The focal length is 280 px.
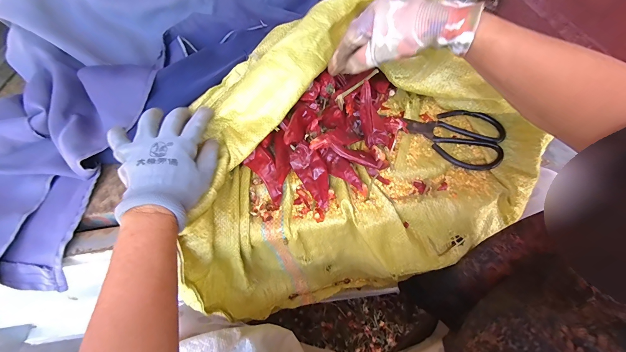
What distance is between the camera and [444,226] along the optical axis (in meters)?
0.360

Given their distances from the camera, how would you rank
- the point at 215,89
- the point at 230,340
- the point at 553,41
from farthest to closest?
the point at 215,89
the point at 230,340
the point at 553,41

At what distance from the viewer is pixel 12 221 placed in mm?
374

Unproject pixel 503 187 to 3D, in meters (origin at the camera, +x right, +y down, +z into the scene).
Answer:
(0.243, 0.014, 0.355)

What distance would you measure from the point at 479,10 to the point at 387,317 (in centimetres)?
67.9

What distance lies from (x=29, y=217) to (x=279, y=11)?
52.6 centimetres

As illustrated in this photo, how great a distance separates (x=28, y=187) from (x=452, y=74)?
2.020 ft

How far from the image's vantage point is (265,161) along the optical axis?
0.369m

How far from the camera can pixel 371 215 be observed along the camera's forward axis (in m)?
0.353

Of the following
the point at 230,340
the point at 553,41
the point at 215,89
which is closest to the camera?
the point at 553,41

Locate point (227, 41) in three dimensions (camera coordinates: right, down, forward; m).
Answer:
(-0.150, -0.235, 0.485)

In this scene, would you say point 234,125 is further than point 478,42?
Yes

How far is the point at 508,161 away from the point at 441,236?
13.6cm

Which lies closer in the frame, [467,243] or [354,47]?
[354,47]

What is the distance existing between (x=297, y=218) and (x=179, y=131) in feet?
0.582

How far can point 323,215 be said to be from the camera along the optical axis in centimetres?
35.4

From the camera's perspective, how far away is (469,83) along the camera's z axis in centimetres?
36.0

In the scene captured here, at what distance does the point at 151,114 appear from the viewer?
1.106 feet

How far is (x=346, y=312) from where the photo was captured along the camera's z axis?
0.659 metres

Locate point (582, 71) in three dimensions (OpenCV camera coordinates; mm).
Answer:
(240, -93, 247)

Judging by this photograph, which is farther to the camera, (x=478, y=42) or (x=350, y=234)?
(x=350, y=234)

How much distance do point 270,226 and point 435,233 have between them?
21.7 cm

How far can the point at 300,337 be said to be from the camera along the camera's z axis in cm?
73.1
